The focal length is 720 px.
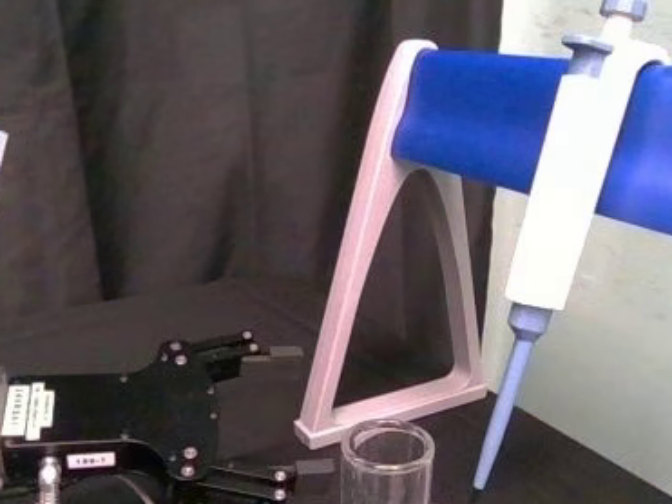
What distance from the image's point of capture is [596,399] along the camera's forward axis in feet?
2.919

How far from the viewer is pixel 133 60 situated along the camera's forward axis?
71.4 cm

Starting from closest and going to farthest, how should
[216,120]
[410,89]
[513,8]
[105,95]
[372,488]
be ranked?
[372,488], [410,89], [105,95], [216,120], [513,8]

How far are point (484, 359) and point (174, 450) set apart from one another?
72.9cm

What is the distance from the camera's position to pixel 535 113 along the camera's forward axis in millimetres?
373

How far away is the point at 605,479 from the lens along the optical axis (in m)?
0.486

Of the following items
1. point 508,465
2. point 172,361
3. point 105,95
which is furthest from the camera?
point 105,95

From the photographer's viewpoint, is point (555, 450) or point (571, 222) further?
point (555, 450)

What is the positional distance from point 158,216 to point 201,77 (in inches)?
6.09

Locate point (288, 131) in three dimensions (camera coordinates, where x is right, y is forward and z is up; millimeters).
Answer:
(-53, 809, 134)

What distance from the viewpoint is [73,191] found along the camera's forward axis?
715mm

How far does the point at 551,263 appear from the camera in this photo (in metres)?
0.324

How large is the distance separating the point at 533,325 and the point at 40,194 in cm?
53.4

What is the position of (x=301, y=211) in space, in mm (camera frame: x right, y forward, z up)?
(-41, 843, 47)

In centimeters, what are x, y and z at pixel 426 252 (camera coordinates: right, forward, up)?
(11.7, 93.5, -0.2)

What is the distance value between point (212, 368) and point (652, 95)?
0.820 feet

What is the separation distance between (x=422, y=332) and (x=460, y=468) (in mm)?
473

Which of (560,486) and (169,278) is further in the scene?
(169,278)

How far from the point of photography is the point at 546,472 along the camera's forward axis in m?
0.494

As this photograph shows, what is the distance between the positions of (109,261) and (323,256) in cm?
25.1

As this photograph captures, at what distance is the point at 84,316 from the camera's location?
0.730 meters

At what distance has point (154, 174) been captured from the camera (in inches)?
29.93

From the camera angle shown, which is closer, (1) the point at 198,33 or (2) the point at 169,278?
(1) the point at 198,33
